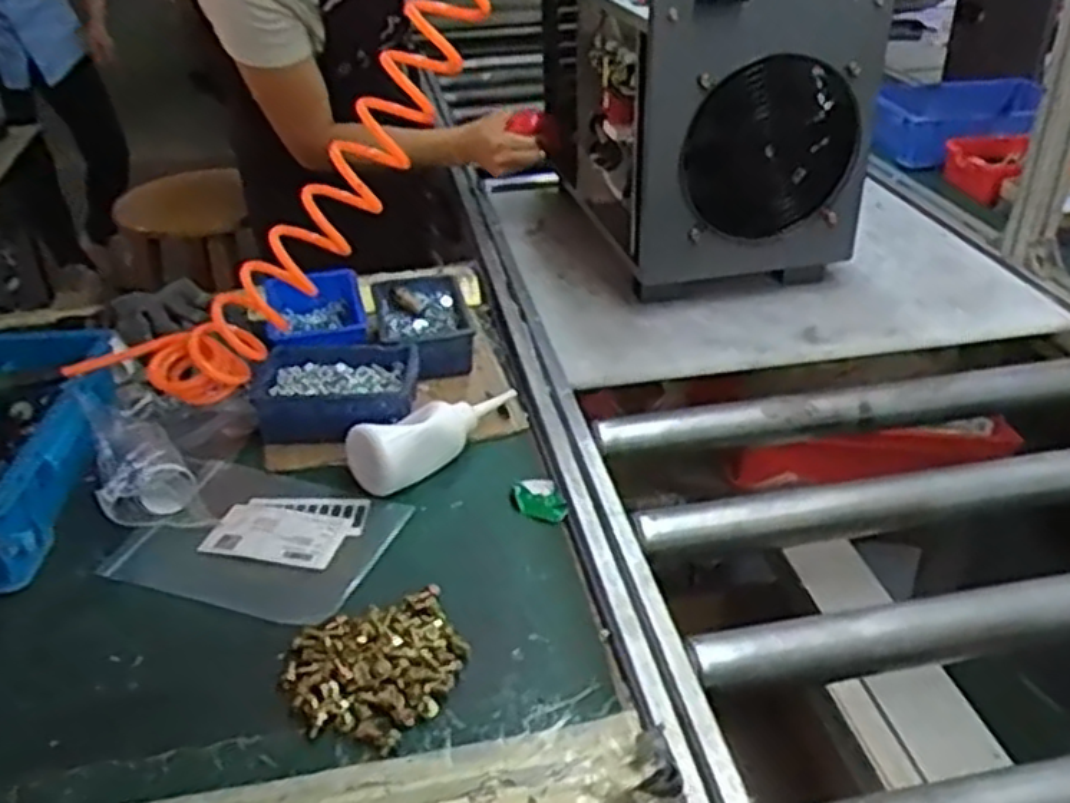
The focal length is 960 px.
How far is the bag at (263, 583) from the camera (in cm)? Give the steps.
Edges: (97, 573), (413, 507)
Actual size ≈ 25.3 cm
Apparent size = √((413 - 97)² + (573 - 507)²) = 323 px
Distance from the camera = focal length · actual size / apparent size = 960 · 25.3 / 323 = 75.2 cm
